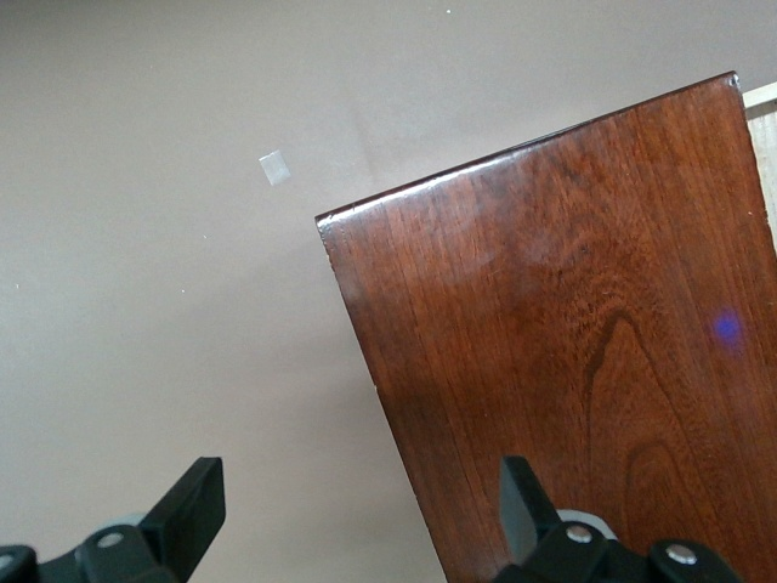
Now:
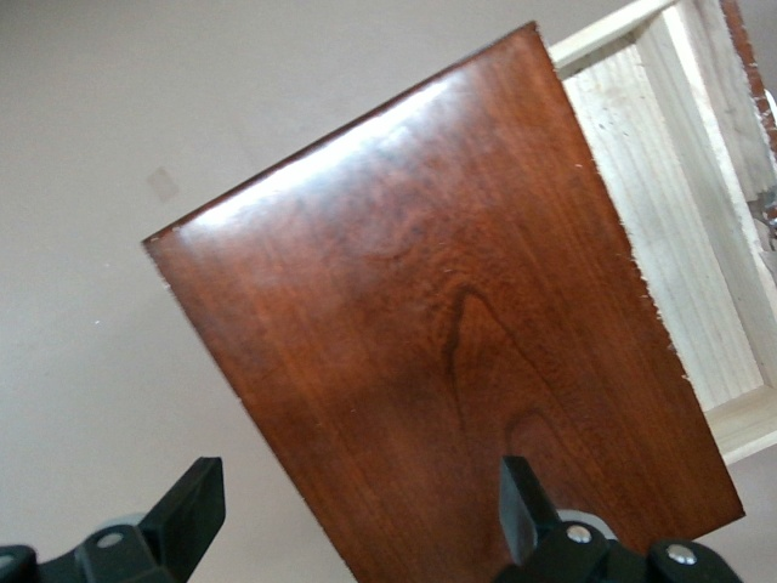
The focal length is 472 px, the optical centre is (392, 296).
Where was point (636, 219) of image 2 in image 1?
hidden
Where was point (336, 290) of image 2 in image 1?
[495, 295]
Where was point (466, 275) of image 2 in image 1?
[623, 300]
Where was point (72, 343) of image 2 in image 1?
[152, 308]
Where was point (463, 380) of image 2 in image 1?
[598, 401]
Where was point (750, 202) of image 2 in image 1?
out of view
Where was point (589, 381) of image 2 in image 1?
[719, 422]
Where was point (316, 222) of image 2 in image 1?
[490, 226]
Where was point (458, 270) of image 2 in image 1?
[615, 294]
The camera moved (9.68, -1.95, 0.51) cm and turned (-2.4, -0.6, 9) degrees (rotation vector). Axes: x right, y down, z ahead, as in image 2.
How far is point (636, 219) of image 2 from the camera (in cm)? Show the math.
In image 1: hidden, so can't triangulate
Depth by eye ≈ 35.8 cm
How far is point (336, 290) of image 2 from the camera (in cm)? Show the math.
In image 1: (495, 295)
Lens distortion: small
Corrected for the turn = (495, 295) rotated by (2.4, 0.6, -9) degrees = (497, 259)
Shift in x = 497 − 336 = 161 px
Pixels from centre = 497 − 392 = 105 px
Depth = (focal length × move right − pixels from centre × move ahead) / shift = (472 × 9.68 − 105 × 0.51) / 161 = (4568.96 − 53.55) / 161 = 4515.41 / 161 = 28.0 cm
